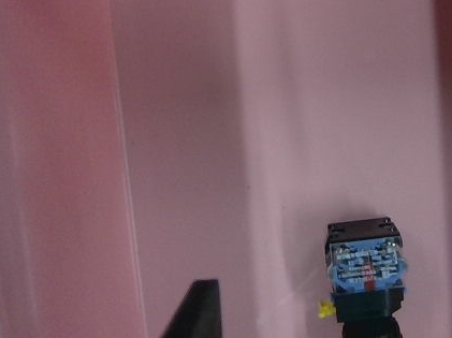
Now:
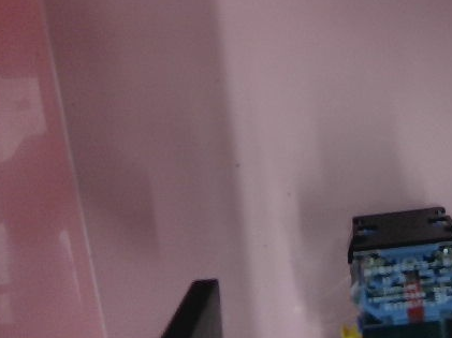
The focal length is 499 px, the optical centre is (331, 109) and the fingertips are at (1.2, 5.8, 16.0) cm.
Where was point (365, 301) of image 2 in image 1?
[336, 276]
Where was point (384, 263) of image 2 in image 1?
[349, 251]
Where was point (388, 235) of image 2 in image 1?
[352, 233]
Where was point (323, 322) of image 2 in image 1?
[305, 298]
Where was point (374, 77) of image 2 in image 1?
[343, 130]
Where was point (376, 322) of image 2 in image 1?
[343, 291]
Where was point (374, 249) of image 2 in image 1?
[343, 242]
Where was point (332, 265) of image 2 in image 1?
[312, 258]
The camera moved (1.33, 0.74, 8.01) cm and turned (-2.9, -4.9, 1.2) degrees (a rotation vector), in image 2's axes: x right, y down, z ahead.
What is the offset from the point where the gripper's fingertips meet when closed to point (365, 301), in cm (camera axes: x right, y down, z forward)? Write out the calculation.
Same point in image 1: (336, 276)
Lens distortion: small
With the camera's turn undone = (336, 276) rotated by (2.9, 4.9, -1.2) degrees = (382, 248)
Parallax in y = 248 - 301 = -53 px
Pixels from centre = 248 - 109 = 139 px
Depth = (focal length * move down - pixels from centre * move ahead) / parallax = (499 * 0.74 - 139 * 8.01) / (-53) = (369.26 - 1113.39) / (-53) = -744.13 / (-53) = 14.0 cm
Right of the camera = (x - centre x) * depth / focal length = (365 - 331) * 14.0 / 499 = 1.0 cm
Down from the camera = (y - centre y) * depth / focal length = (301 - 109) * 14.0 / 499 = 5.4 cm
Offset = (right, down, depth) - fingertips = (1.0, 5.4, 14.0) - (1.2, 5.8, 16.0) = (-0.2, -0.4, -2.0) cm
Between the fingers? yes
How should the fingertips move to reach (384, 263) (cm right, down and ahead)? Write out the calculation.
Same point in image 1: (349, 251)
Lens distortion: small
With the camera's turn undone = (349, 251) rotated by (2.9, 4.9, -1.2) degrees = (394, 224)
Parallax in y = 224 - 263 = -39 px
Pixels from centre = 224 - 109 = 115 px
Depth = (focal length * move down - pixels from centre * move ahead) / parallax = (499 * 0.74 - 115 * 8.01) / (-39) = (369.26 - 921.15) / (-39) = -551.89 / (-39) = 14.2 cm
Right of the camera = (x - centre x) * depth / focal length = (384 - 331) * 14.2 / 499 = 1.5 cm
Down from the camera = (y - centre y) * depth / focal length = (263 - 109) * 14.2 / 499 = 4.4 cm
Offset = (right, down, depth) - fingertips = (1.5, 4.4, 14.2) - (1.2, 5.8, 16.0) = (0.3, -1.4, -1.8) cm
Between the fingers? maybe
